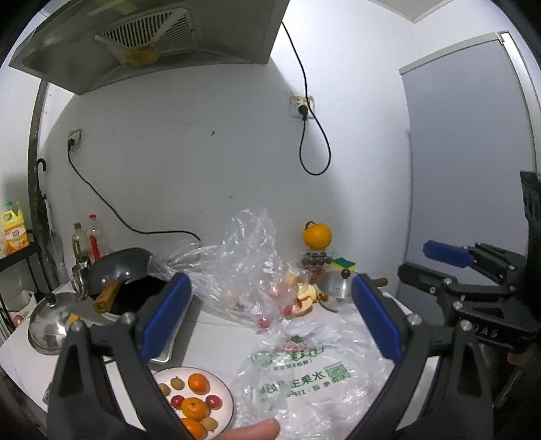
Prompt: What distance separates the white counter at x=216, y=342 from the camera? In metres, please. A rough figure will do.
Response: Somewhere near 0.42 meters.

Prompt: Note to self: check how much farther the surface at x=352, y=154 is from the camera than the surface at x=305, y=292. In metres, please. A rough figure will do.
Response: 0.16 meters farther.

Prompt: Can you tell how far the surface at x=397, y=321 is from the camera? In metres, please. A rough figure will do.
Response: 0.07 meters from the camera.

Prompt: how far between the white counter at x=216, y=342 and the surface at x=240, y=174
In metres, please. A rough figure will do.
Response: Estimated: 0.54 meters.

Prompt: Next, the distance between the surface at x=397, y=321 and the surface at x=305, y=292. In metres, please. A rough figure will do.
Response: About 0.58 meters, straight-line.

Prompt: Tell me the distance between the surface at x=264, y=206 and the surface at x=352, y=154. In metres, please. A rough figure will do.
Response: ~0.42 meters

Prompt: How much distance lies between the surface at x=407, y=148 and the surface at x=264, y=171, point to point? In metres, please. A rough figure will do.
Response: About 0.72 meters.

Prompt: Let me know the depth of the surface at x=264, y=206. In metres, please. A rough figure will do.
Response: Around 0.75 meters.

